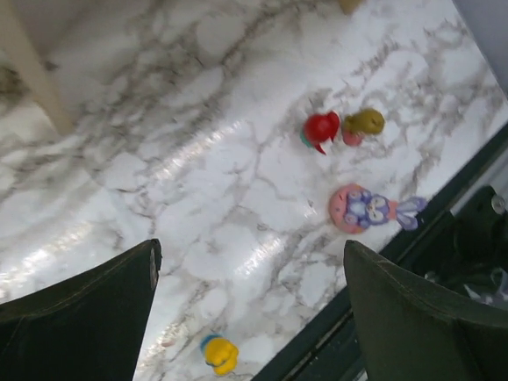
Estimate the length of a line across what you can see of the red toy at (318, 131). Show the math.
Actual size ≈ 4.4 cm
Edge pixels: (311, 146), (330, 111)
Apparent size = √((330 - 311)² + (146 - 111)²) = 40 px
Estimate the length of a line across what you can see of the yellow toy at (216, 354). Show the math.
Actual size ≈ 2.8 cm
Edge pixels: (207, 363), (231, 343)
Apparent size = √((231 - 207)² + (363 - 343)²) = 31 px
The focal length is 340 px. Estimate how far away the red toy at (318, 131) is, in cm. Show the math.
Depth = focal length · actual size / apparent size = 340 · 4.4 / 40 = 37.4 cm
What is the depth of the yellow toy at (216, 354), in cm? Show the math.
Depth = focal length · actual size / apparent size = 340 · 2.8 / 31 = 30.7 cm
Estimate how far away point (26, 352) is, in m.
0.067
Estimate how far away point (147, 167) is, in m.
0.354
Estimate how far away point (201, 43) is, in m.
0.387
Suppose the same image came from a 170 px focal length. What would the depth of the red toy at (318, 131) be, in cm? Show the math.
Depth = focal length · actual size / apparent size = 170 · 4.4 / 40 = 18.7 cm
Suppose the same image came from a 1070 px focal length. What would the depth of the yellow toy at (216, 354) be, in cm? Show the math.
Depth = focal length · actual size / apparent size = 1070 · 2.8 / 31 = 96.6 cm
